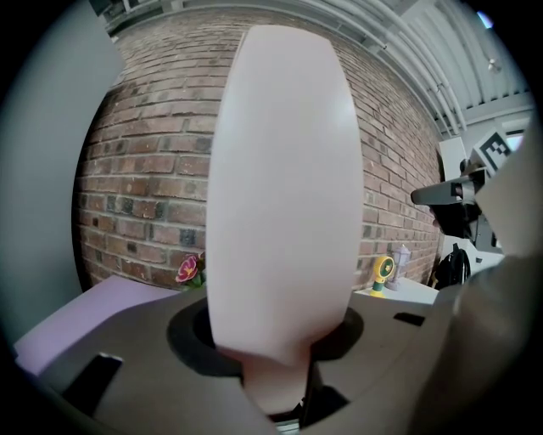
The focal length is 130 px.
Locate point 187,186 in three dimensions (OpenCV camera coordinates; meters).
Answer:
(-0.201, -0.075, 0.272)

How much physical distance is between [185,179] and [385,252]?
29.59 inches

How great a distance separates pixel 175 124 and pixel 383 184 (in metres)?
0.73

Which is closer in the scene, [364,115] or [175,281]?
[175,281]

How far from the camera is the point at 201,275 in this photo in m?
0.21

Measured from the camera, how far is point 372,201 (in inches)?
15.39

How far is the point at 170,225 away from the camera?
0.874 feet

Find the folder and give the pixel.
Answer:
[285, 187]

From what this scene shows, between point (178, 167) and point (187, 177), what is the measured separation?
0.04 meters

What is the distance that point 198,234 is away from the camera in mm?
282

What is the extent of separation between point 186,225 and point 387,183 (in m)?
0.71

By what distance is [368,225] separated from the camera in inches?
15.39

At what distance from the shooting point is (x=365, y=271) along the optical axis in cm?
40.2

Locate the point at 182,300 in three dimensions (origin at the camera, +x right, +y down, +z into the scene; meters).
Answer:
(-0.064, 0.060, 0.073)

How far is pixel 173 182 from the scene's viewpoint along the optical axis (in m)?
0.26

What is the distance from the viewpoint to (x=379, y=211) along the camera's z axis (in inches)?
15.82
